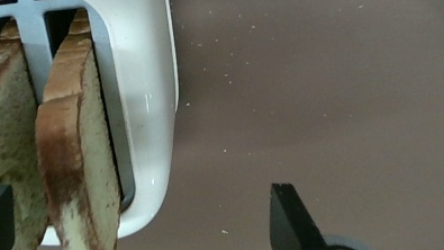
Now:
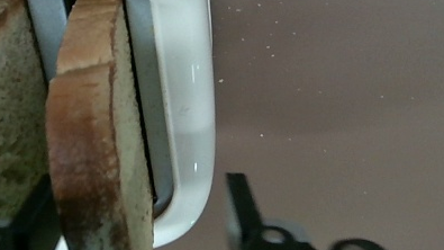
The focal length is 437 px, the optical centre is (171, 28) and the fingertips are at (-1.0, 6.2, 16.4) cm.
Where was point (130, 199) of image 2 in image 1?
[94, 188]
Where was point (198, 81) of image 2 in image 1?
[151, 105]
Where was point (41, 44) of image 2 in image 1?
[33, 80]
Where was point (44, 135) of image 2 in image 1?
[35, 145]
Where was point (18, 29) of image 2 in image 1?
[17, 70]
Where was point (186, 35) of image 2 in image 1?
[139, 72]
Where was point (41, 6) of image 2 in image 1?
[33, 52]
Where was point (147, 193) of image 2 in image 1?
[114, 190]
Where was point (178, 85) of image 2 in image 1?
[134, 108]
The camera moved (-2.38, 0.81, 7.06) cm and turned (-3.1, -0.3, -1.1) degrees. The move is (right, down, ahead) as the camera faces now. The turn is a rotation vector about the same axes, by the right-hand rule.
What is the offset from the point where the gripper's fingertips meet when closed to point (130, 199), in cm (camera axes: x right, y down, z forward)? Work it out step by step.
Match in image 1: (94, 188)
Lens distortion: small
Corrected for the turn = (94, 188) rotated by (3.1, 0.3, 1.1) degrees = (95, 160)
Disparity in y = 160 − 199 = -39 px
Pixels from centre = 160 − 28 = 132 px
Depth = (focal length × move down − pixels from centre × move ahead) / disparity = (437 × 0.81 − 132 × 7.06) / (-39) = (353.97 − 931.92) / (-39) = -577.95 / (-39) = 14.8 cm
Right of the camera = (x − centre x) × depth / focal length = (130 − 171) × 14.8 / 437 = -1.4 cm
Down from the camera = (y − centre y) × depth / focal length = (199 − 28) × 14.8 / 437 = 5.8 cm
From the fingertips = (right, down, depth) − fingertips = (-1.4, 5.8, 14.8) − (-1.0, 6.2, 16.4) = (-0.4, -0.4, -1.6) cm
Between the fingers? yes
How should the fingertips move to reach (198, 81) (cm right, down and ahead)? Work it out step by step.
Match in image 1: (151, 105)
Lens distortion: small
Corrected for the turn = (151, 105) rotated by (3.1, 0.3, 1.1) degrees = (152, 80)
Disparity in x = 152 − 198 = -46 px
Pixels from centre = 152 − 171 = -19 px
Depth = (focal length × move right − pixels from centre × move ahead) / disparity = (437 × (-2.38) − (-19) × 7.06) / (-46) = (-1040.06 − (-134.14)) / (-46) = -905.92 / (-46) = 19.7 cm
Right of the camera = (x − centre x) × depth / focal length = (198 − 171) × 19.7 / 437 = 1.2 cm
Down from the camera = (y − centre y) × depth / focal length = (81 − 28) × 19.7 / 437 = 2.4 cm
From the fingertips = (right, down, depth) − fingertips = (1.2, 2.4, 19.7) − (-1.0, 6.2, 16.4) = (2.2, -3.8, 3.3) cm
Between the fingers? no
